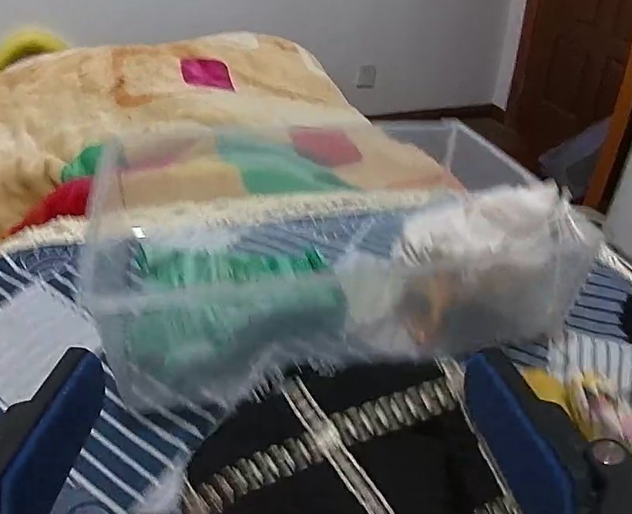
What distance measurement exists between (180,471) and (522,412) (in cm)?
15.2

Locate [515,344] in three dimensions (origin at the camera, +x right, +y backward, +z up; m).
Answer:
(0.118, -0.261, -0.053)

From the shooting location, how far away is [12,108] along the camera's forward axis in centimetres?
58.7

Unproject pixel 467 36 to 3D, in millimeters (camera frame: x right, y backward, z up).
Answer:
(725, -1971, 1015)

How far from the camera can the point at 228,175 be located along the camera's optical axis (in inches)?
14.99

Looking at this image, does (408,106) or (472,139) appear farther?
(408,106)

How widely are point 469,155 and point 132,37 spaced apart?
135.6cm

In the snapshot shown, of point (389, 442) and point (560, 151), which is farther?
point (560, 151)

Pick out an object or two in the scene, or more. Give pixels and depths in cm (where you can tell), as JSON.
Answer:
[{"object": "clear plastic box", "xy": [332, 265]}, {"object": "green cloth", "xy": [223, 310], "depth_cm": 17.7}, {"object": "beige patchwork blanket", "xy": [163, 110], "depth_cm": 61.0}]

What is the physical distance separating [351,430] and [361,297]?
0.224 feet

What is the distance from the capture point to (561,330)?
0.28 m

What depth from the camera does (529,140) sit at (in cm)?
213.1

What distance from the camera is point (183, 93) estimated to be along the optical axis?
2.122ft

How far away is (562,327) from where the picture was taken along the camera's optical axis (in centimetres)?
27.7

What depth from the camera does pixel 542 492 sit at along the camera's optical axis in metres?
0.07

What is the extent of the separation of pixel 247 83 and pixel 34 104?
1.149ft

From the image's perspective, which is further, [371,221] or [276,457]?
[371,221]

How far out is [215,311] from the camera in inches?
6.95
